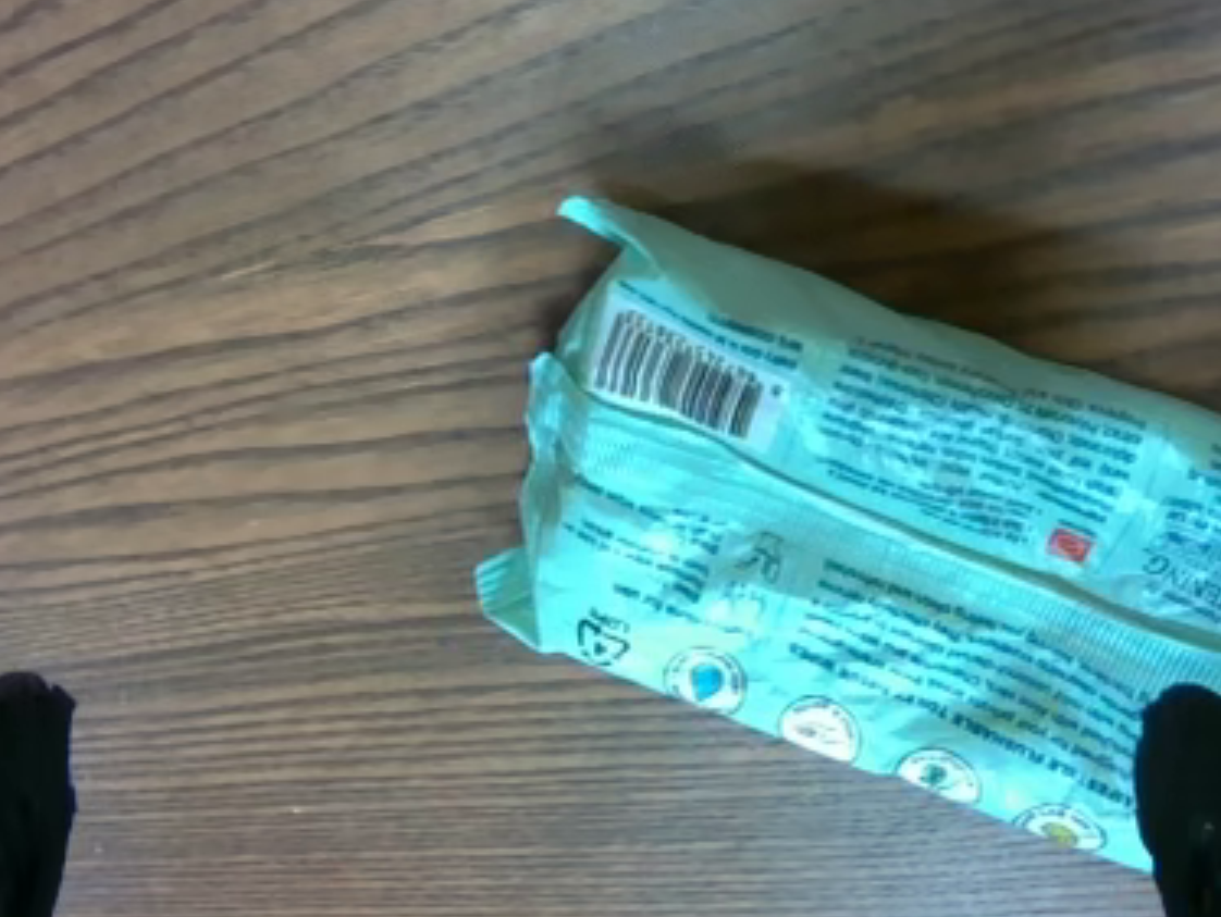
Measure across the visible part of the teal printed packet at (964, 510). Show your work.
Physical size ≈ 6.5 cm
Edge pixels: (877, 770), (1018, 353)
Size in the image = √((1018 − 877)² + (770 − 353)²) = 440 px
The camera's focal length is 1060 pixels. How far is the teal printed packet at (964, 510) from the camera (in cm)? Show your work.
Depth = focal length × physical size / size in the image = 1060 × 6.5 / 440 = 15.7 cm
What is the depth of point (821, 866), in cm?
20.7
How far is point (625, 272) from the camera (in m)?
0.152
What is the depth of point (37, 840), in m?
0.089
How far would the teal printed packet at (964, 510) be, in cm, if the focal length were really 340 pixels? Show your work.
Depth = focal length × physical size / size in the image = 340 × 6.5 / 440 = 5.0 cm
